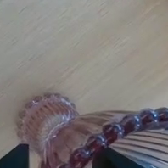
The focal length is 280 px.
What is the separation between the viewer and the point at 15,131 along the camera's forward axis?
0.153 m

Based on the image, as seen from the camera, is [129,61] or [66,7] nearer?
[66,7]

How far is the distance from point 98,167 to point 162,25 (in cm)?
12.0

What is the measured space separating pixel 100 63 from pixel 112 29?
0.021 m

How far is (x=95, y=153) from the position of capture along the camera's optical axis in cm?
9.6

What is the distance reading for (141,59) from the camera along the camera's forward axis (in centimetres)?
18.5

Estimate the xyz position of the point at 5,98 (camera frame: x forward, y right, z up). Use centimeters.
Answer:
(14.8, -4.4, -0.8)

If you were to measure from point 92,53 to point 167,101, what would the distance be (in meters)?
0.069

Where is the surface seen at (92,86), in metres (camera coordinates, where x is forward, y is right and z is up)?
(0.172, 0.005, -0.002)

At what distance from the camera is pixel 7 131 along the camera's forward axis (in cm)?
15.1

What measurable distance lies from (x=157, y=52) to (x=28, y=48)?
3.41 inches

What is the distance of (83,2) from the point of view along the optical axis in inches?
6.27

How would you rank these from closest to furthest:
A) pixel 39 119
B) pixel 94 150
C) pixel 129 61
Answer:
pixel 94 150
pixel 39 119
pixel 129 61

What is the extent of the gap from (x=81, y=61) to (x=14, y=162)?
3.69 inches

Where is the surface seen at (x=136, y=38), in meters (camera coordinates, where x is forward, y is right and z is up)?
(0.180, 0.031, 0.027)

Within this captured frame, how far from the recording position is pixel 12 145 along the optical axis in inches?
6.05

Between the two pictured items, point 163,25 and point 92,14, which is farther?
point 163,25

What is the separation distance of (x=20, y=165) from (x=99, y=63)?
0.102 meters

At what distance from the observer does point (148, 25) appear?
0.598ft

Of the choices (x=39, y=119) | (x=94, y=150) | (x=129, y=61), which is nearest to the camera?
(x=94, y=150)

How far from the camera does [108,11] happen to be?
0.549ft

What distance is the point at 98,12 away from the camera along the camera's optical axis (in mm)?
165

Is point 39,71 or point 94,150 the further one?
point 39,71
